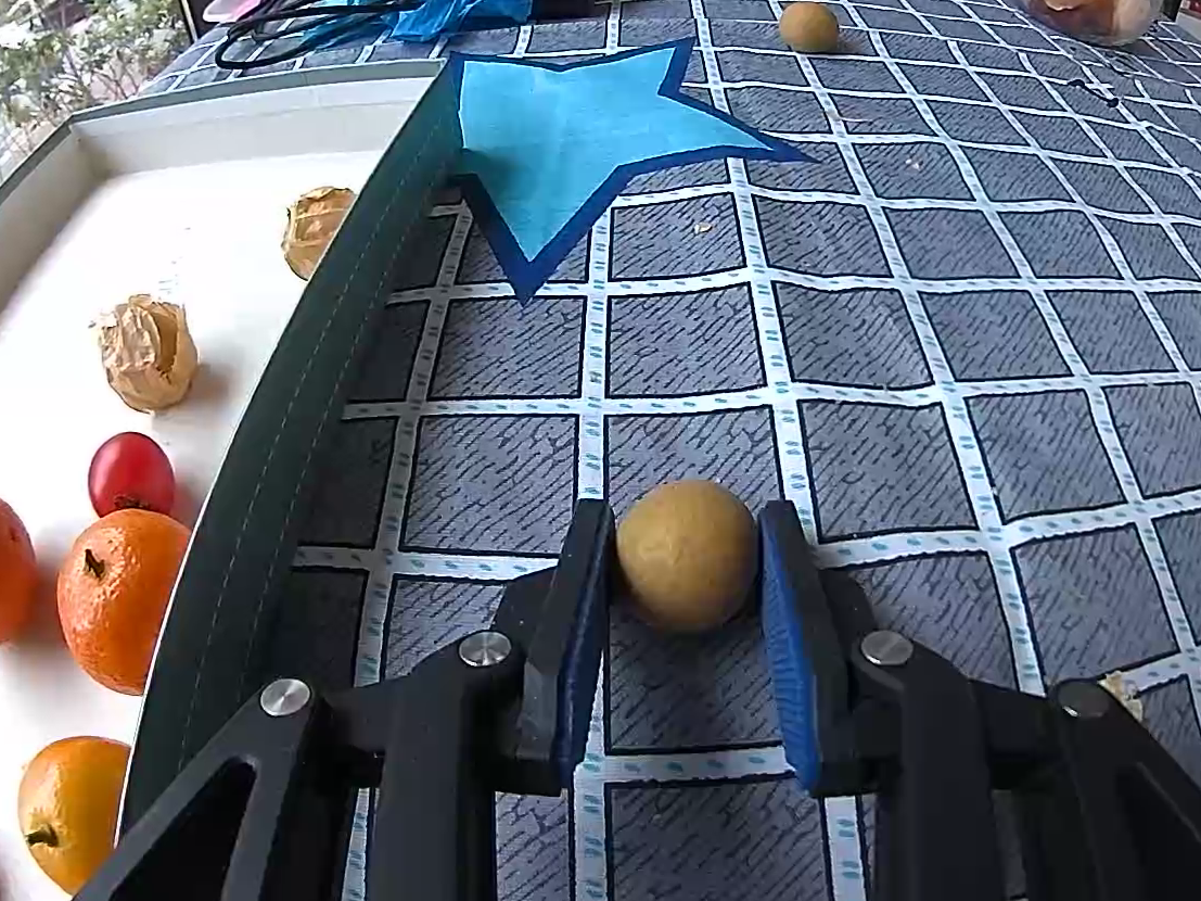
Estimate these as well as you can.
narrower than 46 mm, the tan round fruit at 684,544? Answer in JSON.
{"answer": true}
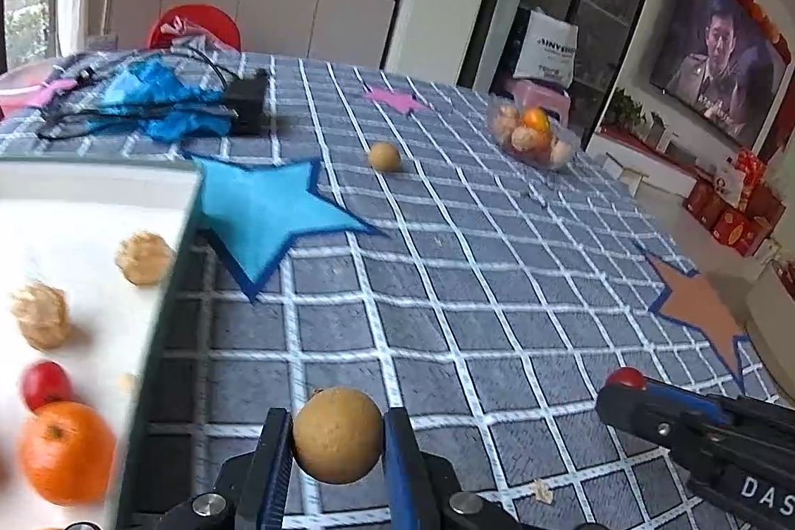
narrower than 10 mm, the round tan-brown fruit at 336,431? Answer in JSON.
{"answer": false}
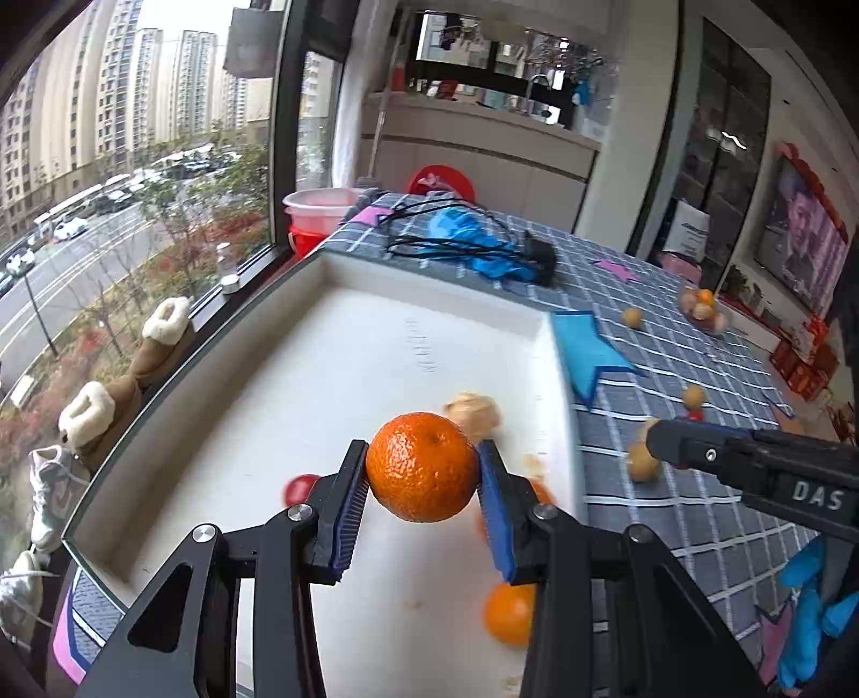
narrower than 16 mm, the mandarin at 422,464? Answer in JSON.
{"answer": false}
